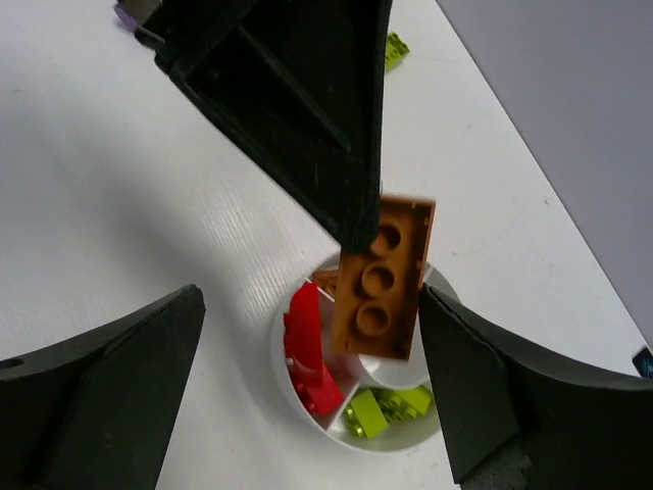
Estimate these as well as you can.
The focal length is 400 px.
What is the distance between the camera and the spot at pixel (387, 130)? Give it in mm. 452
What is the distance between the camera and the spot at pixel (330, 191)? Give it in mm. 134
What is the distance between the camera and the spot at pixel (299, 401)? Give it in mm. 265
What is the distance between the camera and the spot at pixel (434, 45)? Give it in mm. 505
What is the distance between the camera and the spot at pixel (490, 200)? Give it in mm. 466
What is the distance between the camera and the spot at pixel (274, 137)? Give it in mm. 128
